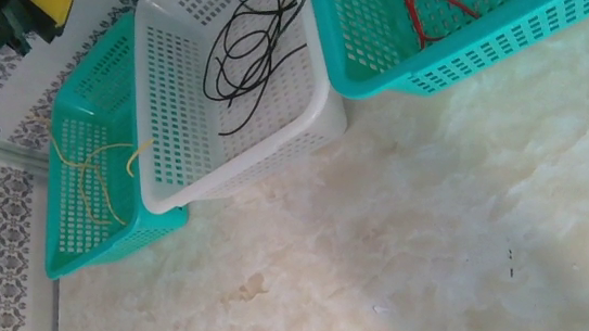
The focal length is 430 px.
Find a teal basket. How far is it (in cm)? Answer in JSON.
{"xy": [370, 41], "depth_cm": 38.1}
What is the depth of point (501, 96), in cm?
35.2
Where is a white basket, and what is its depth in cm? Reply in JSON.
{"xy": [191, 165], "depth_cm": 54.6}
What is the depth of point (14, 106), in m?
0.834
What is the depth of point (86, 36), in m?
0.708
